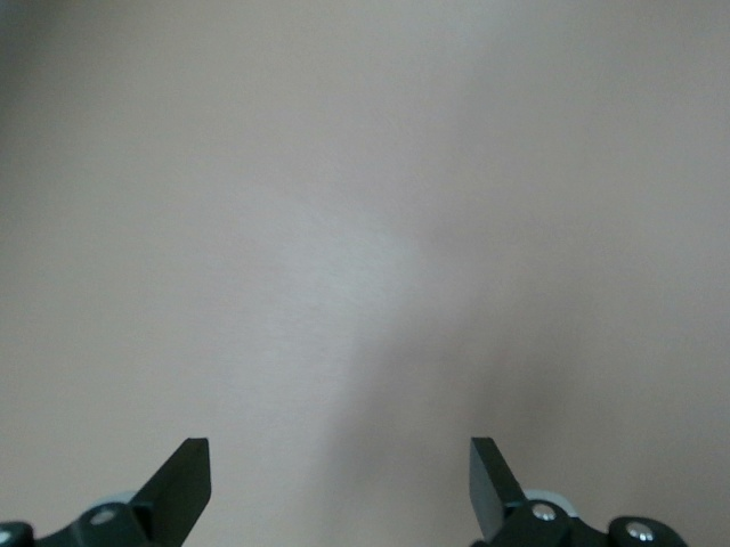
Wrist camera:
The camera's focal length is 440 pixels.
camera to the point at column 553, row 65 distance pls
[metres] 0.336 metres
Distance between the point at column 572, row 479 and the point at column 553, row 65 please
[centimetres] 30.5 centimetres
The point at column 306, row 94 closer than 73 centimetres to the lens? Yes
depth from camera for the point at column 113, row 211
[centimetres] 33.2 centimetres
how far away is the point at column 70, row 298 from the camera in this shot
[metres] 0.326 metres
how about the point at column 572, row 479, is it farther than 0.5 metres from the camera No
